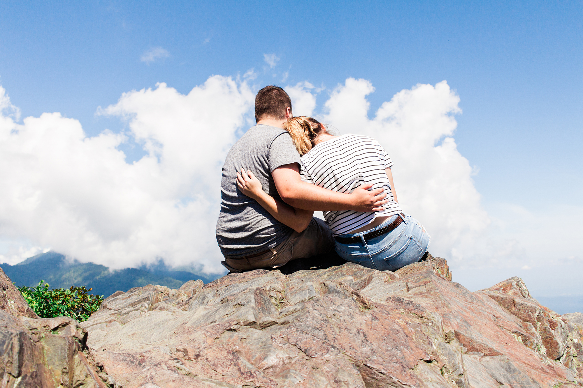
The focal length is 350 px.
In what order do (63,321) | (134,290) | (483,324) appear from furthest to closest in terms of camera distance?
(134,290), (483,324), (63,321)

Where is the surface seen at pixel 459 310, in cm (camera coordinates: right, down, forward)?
(158, 110, 328)

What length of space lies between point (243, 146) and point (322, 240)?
1.67 meters

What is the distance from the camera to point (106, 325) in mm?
3922

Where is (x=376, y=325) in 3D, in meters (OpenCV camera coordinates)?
(0.63, 0.97, 2.57)

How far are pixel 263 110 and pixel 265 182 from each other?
1193mm

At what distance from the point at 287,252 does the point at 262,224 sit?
0.58m

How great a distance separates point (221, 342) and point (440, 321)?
1.76 m

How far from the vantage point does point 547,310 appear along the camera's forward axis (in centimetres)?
459

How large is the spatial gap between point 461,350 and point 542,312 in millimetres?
2250

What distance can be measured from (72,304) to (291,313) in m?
7.28

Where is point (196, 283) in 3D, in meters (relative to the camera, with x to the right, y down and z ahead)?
(-1.55, 1.46, 5.71)

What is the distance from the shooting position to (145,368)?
2.09 m

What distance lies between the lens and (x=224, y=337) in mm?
2506

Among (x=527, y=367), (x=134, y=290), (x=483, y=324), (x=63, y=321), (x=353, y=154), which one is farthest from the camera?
(x=134, y=290)

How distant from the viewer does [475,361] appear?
8.89 ft

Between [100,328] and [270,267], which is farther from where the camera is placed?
[270,267]

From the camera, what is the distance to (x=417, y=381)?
216 cm

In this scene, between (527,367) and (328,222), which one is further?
(328,222)

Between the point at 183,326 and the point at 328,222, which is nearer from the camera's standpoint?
the point at 183,326

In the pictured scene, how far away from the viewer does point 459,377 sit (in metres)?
2.34

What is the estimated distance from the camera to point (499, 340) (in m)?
3.11

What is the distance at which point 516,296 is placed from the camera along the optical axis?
458 centimetres
